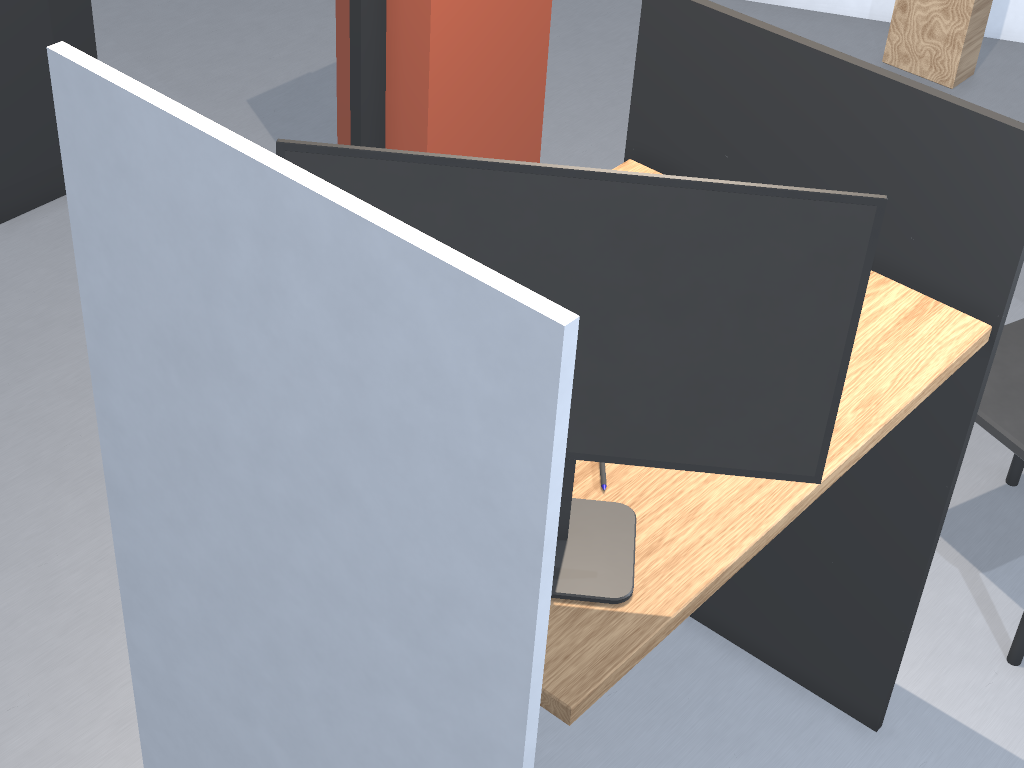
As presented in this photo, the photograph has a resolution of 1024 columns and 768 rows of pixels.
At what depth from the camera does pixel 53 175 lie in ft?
13.51

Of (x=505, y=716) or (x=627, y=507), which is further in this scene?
(x=627, y=507)

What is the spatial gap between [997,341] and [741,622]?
876 millimetres

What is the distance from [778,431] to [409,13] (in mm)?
2140

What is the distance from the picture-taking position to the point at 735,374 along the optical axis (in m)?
1.75

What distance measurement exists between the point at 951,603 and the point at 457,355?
203.2 centimetres

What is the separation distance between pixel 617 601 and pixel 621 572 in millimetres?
45

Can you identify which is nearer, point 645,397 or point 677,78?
point 645,397

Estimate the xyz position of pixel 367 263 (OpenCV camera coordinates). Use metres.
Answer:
(-0.132, -0.110, 1.466)

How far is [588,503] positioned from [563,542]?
0.258 feet

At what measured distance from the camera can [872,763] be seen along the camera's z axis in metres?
2.86

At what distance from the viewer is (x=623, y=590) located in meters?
1.88

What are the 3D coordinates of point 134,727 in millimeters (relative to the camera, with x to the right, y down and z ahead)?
(-668, 608, 2832)

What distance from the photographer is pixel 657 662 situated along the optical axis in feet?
9.91

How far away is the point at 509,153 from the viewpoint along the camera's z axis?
4111 mm

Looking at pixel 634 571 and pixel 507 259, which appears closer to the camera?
pixel 507 259

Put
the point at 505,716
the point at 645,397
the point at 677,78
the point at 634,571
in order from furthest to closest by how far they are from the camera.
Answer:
the point at 677,78 → the point at 634,571 → the point at 645,397 → the point at 505,716

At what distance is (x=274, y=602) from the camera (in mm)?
1881

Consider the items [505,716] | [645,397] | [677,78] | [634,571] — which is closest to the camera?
[505,716]

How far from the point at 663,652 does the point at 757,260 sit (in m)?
1.53

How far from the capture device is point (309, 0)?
16.993ft

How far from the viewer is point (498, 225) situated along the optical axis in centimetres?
165.6

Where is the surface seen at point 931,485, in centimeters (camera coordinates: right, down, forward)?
(67.4, 16.3, 257.1)
